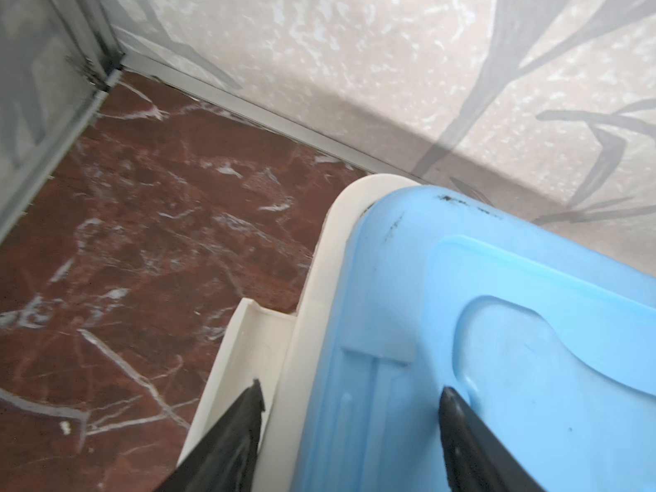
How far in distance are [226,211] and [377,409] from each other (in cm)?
24.8

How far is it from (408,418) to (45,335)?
27.7cm

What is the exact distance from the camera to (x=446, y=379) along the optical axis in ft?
0.32

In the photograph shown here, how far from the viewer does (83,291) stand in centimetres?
24.1

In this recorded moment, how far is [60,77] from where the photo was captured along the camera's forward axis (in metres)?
0.31

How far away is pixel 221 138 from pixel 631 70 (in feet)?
1.24

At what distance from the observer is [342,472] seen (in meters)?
0.07

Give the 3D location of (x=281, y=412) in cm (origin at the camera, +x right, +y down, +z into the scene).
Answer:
(-1.3, 4.5, 8.2)

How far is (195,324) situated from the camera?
0.829ft

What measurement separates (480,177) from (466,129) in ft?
0.27

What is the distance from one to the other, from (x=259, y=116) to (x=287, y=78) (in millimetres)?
52

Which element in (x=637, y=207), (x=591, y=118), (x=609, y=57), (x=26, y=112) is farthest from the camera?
(x=637, y=207)

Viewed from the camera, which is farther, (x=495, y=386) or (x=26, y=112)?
(x=26, y=112)

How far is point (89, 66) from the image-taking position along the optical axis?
32.1 centimetres

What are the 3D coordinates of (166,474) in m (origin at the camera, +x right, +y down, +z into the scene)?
(-0.120, 0.160, 0.219)

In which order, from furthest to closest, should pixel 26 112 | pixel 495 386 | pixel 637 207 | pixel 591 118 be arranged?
pixel 637 207
pixel 26 112
pixel 591 118
pixel 495 386

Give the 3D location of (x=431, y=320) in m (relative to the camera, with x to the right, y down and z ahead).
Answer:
(0.040, 0.026, 0.103)

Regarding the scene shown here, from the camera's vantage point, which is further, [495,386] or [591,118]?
[591,118]

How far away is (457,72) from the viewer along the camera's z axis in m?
0.25

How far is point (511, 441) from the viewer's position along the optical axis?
9.8 centimetres

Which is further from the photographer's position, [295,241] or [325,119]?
[325,119]

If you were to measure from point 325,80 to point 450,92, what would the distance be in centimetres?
13.0

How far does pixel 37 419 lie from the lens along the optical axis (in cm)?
21.4
